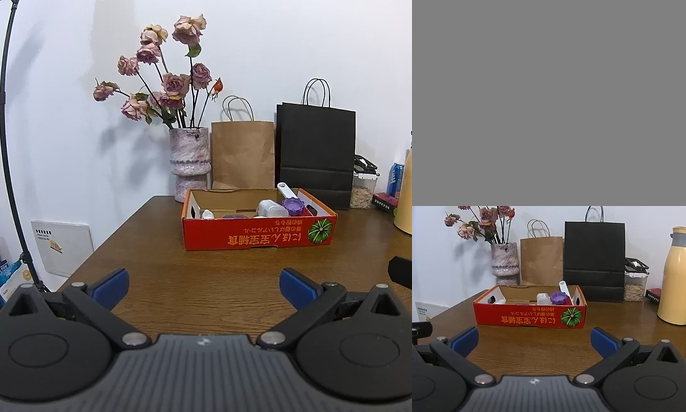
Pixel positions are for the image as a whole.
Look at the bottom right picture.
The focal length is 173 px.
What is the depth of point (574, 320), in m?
0.466
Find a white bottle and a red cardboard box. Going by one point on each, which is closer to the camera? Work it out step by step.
White bottle: pixel (543, 298), depth ≈ 52.6 cm
Red cardboard box: pixel (530, 316), depth ≈ 47.7 cm
Compare the depths: 47.7 < 52.6
Closer to the camera: red cardboard box
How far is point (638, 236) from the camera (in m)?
0.679
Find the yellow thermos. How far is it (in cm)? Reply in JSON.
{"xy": [680, 277], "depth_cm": 39.0}
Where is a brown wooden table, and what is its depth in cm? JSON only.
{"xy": [535, 342], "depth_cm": 41.1}
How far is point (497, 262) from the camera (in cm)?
75.9
